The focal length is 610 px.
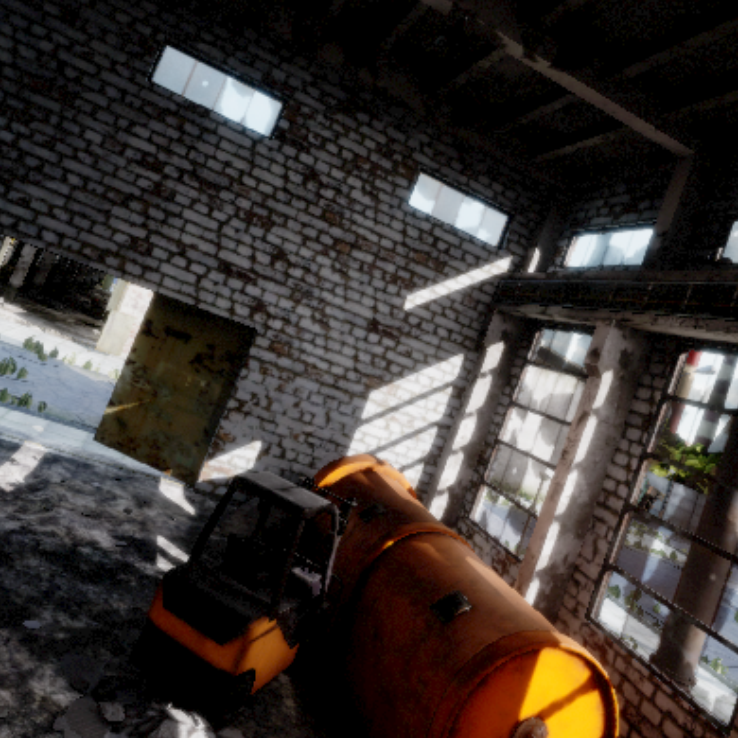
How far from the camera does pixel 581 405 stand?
11527 millimetres

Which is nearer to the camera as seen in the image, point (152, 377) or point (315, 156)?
point (315, 156)

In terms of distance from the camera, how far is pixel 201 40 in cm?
1249

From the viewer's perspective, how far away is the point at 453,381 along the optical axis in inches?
612

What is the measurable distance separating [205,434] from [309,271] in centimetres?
446

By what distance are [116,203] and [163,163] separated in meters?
1.31

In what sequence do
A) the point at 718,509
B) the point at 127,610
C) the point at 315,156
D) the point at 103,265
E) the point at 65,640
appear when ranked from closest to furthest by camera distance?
the point at 65,640 → the point at 127,610 → the point at 718,509 → the point at 103,265 → the point at 315,156

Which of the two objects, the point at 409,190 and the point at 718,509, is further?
the point at 409,190

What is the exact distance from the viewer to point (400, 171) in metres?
14.3

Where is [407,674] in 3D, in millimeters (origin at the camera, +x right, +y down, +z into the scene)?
(443, 3437, 7341)

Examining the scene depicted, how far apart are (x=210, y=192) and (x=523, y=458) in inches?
1141

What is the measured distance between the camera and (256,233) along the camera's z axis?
13.5m

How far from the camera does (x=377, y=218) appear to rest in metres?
14.3

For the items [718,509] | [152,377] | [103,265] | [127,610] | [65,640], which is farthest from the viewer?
[152,377]

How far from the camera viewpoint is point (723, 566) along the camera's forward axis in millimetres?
10367

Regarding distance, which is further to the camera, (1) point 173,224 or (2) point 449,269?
(2) point 449,269

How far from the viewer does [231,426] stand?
13997 millimetres

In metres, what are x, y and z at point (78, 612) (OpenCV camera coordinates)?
(-3.60, 2.96, 7.89)

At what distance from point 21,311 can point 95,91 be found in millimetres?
23904

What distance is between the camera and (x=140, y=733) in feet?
20.5

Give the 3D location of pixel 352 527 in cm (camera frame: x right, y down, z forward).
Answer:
(-27, 253, 1030)

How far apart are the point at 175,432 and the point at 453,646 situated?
30.5 ft

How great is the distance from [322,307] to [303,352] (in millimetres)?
1155
